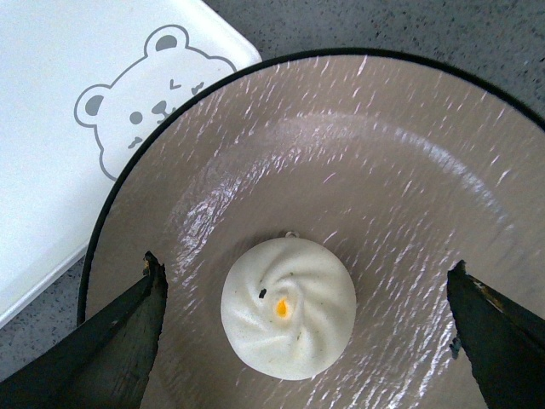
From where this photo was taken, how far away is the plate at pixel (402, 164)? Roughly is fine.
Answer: 16 centimeters
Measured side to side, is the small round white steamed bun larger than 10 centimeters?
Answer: no
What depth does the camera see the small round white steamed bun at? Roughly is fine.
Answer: 13 centimeters
